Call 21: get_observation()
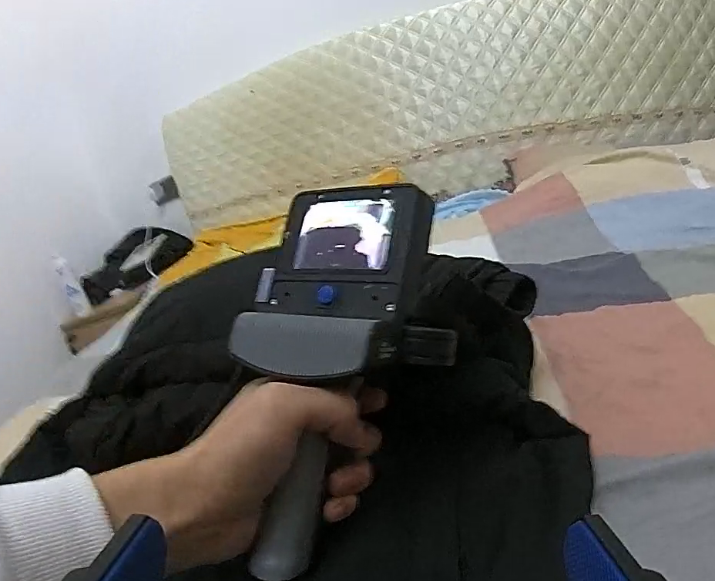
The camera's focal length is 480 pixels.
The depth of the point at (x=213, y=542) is 20 centimetres.
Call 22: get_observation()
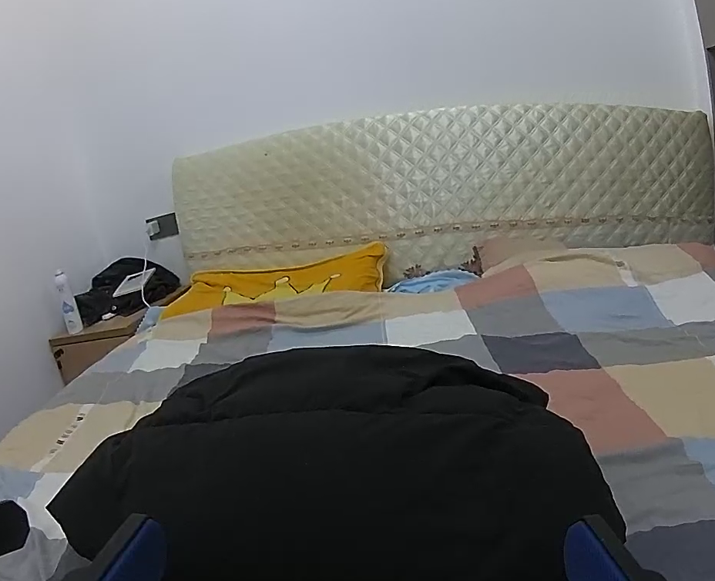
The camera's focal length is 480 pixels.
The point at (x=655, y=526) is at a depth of 36 centimetres.
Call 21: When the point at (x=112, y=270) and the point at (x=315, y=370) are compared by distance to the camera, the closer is the point at (x=315, y=370).
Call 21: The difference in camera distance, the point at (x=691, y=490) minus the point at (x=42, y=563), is 8 centimetres.
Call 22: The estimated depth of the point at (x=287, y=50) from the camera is 135 centimetres.
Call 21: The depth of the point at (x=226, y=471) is 20 centimetres.
